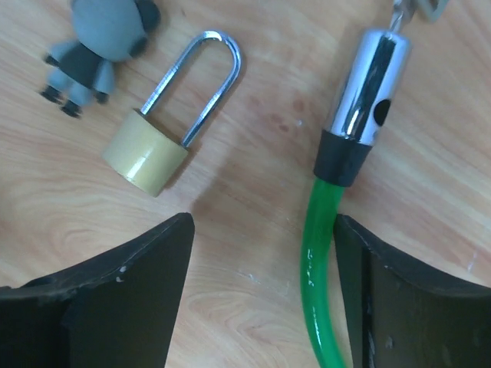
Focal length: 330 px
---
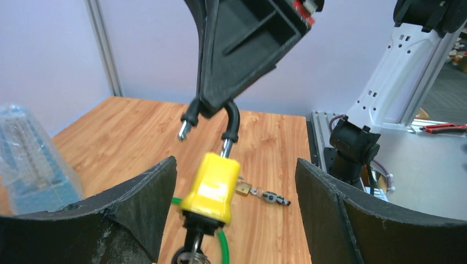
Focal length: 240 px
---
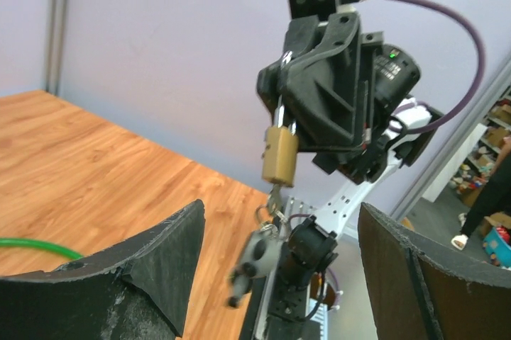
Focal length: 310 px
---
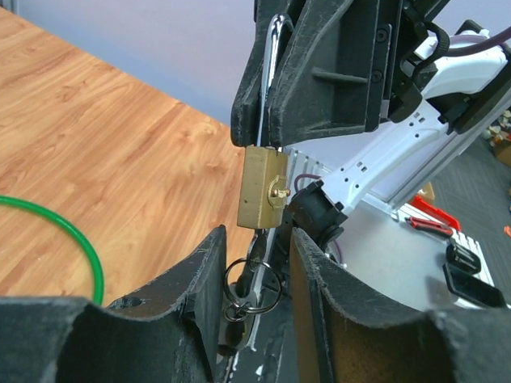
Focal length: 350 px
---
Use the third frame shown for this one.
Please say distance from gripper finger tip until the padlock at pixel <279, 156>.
26 millimetres
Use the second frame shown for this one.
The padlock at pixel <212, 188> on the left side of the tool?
Yes
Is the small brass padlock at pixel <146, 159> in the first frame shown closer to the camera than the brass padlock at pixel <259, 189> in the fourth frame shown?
No
